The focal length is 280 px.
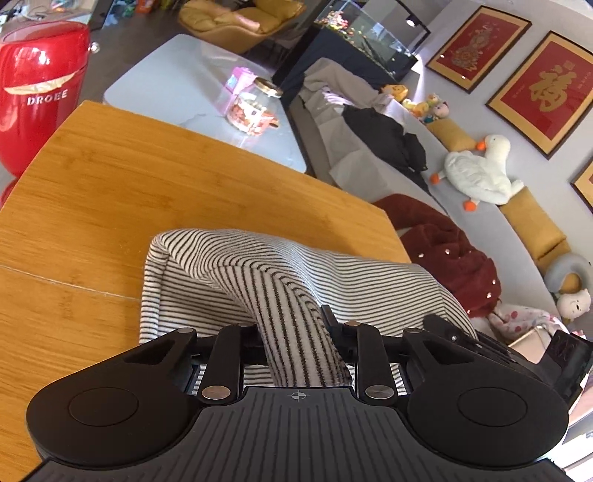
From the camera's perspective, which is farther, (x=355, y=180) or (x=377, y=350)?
(x=355, y=180)

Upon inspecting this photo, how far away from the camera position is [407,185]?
4.014 feet

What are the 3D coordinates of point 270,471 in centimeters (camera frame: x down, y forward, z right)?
(4.1, 3.8, -0.5)

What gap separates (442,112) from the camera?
1.801m

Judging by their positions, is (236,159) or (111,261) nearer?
(111,261)

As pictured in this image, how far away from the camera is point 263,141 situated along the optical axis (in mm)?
732

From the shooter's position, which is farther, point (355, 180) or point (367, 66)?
point (367, 66)

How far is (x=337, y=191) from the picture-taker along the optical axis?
0.495 meters

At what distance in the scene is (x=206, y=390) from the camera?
0.202 feet

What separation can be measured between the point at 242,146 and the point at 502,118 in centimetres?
189.0

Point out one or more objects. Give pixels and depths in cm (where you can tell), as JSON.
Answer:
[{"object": "dark red fleece", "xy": [444, 252], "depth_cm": 81.8}, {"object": "glossy red container", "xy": [37, 92]}, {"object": "black garment", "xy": [389, 136], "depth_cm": 136.7}, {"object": "white plush goose", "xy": [478, 171], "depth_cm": 135.2}, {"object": "striped garment", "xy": [259, 274]}, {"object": "grey sofa", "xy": [454, 210], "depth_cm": 141.7}]

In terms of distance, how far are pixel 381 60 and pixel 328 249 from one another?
274.2 centimetres

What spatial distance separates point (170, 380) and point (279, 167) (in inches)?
15.51

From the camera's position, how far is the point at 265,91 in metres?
0.639

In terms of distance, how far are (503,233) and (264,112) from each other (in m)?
1.335

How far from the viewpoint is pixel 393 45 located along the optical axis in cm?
210.5

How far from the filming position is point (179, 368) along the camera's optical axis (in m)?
0.072

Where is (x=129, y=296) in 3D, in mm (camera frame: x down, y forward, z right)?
(37, 174, -123)
